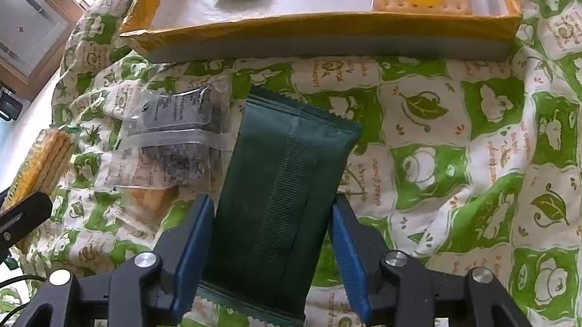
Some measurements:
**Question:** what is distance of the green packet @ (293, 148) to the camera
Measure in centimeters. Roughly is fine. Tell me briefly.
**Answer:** 12cm, roughly.

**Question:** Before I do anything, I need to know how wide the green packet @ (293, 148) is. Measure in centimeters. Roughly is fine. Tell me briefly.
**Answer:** 4cm

